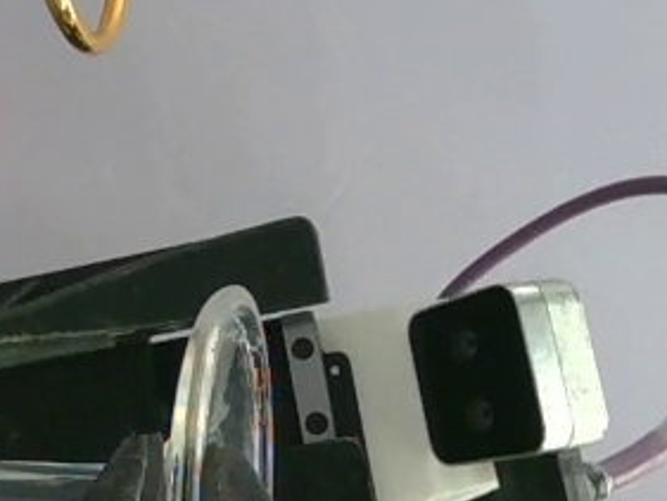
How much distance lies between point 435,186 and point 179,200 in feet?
0.715

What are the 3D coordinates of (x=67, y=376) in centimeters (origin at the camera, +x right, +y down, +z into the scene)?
(-7.1, 3.3, 26.5)

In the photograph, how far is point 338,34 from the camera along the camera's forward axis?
0.878m

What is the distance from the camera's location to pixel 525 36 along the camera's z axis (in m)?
0.869

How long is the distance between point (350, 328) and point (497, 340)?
42 mm

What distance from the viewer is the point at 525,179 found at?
873mm

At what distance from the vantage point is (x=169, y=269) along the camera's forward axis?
24.9 centimetres

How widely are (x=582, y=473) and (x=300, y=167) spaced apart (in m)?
0.638

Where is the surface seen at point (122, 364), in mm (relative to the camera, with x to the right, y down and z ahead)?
(-56, 30, 264)

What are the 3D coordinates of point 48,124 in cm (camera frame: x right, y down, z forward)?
(-25.5, -11.2, 89.5)

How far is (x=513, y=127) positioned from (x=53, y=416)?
66.1 centimetres

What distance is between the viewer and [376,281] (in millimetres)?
885

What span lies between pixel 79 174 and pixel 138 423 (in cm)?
66.5

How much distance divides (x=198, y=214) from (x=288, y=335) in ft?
2.073

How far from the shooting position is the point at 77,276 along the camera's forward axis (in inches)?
10.03

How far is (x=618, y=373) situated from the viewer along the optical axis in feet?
2.871

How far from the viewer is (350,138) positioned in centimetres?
88.1

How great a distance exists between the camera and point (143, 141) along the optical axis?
891 mm
